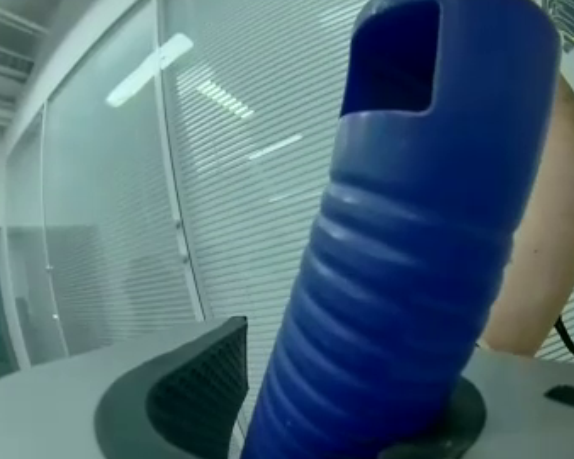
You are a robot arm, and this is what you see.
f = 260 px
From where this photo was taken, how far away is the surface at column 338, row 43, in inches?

around 25.6 in

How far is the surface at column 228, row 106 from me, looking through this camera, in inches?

around 31.8 in

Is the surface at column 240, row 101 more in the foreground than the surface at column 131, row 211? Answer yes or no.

yes

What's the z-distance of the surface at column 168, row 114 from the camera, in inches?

around 35.6 in

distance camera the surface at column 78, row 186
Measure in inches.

around 46.7 in

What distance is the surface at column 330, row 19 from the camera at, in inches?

around 25.6 in

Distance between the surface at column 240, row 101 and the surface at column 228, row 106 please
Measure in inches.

around 1.9 in

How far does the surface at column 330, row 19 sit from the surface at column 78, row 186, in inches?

around 58.4 in

